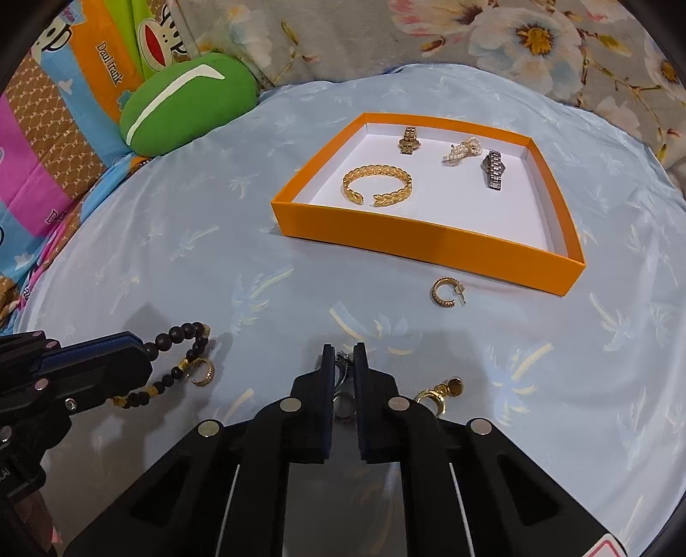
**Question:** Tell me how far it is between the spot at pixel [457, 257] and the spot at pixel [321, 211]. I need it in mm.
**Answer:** 87 mm

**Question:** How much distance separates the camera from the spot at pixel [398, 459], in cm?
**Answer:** 6.7 cm

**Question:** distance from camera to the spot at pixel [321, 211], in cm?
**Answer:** 16.0 cm

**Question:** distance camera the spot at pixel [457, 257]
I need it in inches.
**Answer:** 5.7 in

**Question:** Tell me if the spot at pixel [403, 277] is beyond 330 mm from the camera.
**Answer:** No

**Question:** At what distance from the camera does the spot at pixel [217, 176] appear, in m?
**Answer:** 0.287 m

